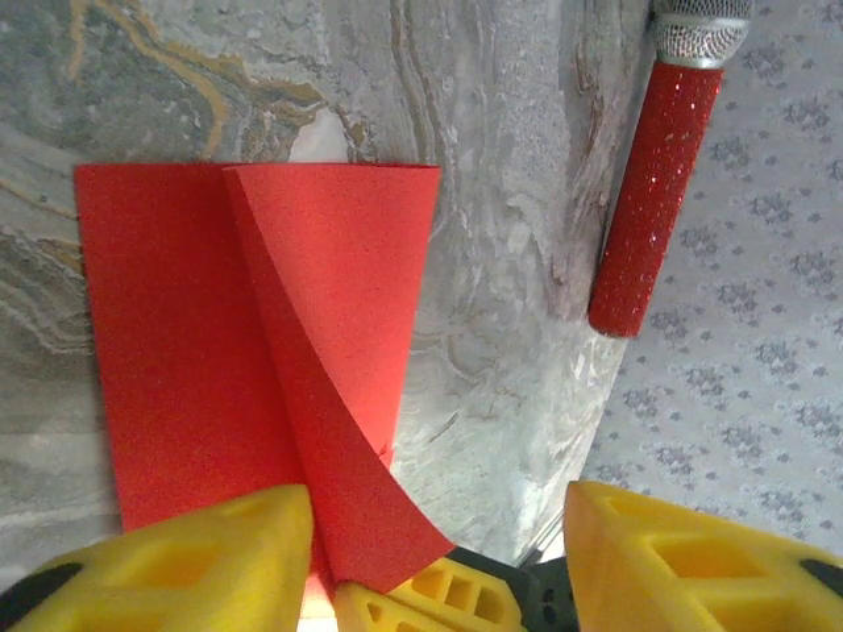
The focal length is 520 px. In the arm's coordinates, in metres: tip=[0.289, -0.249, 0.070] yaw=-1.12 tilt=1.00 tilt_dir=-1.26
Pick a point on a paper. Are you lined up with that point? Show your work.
Paper: pixel (198, 342)
Going straight down, the gripper lands at: (235, 400)
Gap right in the picture ≈ -0.005 m
Gap up in the picture ≈ 0.018 m
Picture right, in the arm's axes = (cos(yaw), sin(yaw)) = (cos(-1.12), sin(-1.12)) = (0.436, -0.900)
Picture up, in the arm's axes = (-sin(yaw), cos(yaw)) = (0.900, 0.436)
Move = gap right · picture right + gap up · picture up = -0.005 · (0.436, -0.900) + 0.018 · (0.900, 0.436) = (0.014, 0.012) m
Goal = tip + move = (0.289, -0.249) + (0.014, 0.012) = (0.303, -0.237) m
Length of the move = √(0.014² + 0.012²) = 0.018 m
Lined up (within 0.02 m)? 0.018 < 0.02, so yes
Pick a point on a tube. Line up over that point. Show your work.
Tube: pixel (653, 198)
Going straight down, the gripper lands at: (235, 400)
Gap right in the picture ≈ 0.291 m
Gap up in the picture ≈ -0.033 m (as if seen from straight overhead; perspective puts the point's pixel above the landing spot)
Picture right, in the arm's axes = (cos(yaw), sin(yaw)) = (cos(-1.12), sin(-1.12)) = (0.436, -0.900)
Picture up, in the arm's axes = (-sin(yaw), cos(yaw)) = (0.900, 0.436)
Move = gap right · picture right + gap up · picture up = 0.291 · (0.436, -0.900) + (-0.033) · (0.900, 0.436) = (0.097, -0.276) m
Goal = tip + move = (0.289, -0.249) + (0.097, -0.276) = (0.386, -0.525) m
Length of the move = √(0.097² + (-0.276)²) = 0.293 m
Already lined up (within 0.02 m)? 0.293 ≥ 0.02, so no
